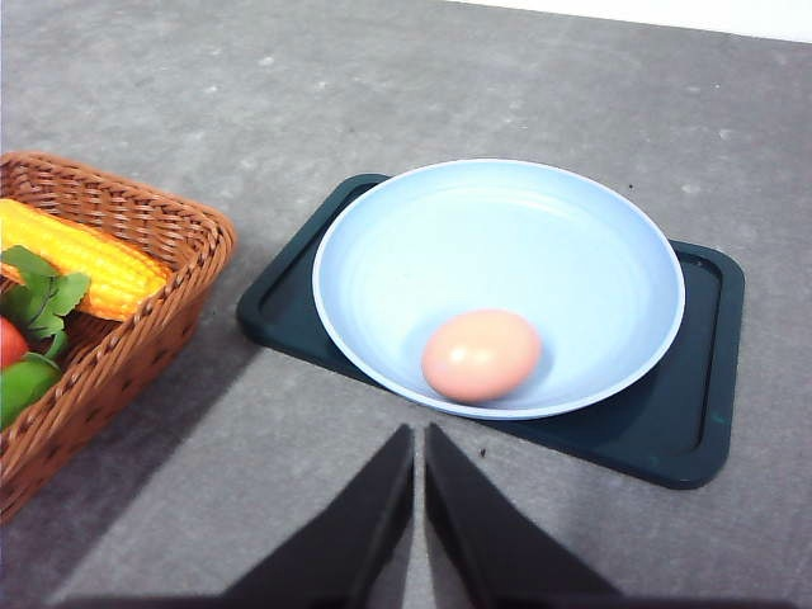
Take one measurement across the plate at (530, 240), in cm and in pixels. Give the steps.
Physical span ≈ 19.3 cm
Opposite edges: (312, 289), (684, 289)
Apparent span = 684 − 312 = 372 px
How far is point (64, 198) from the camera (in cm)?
35.1
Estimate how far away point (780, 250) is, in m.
0.360
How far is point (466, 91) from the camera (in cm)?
51.6
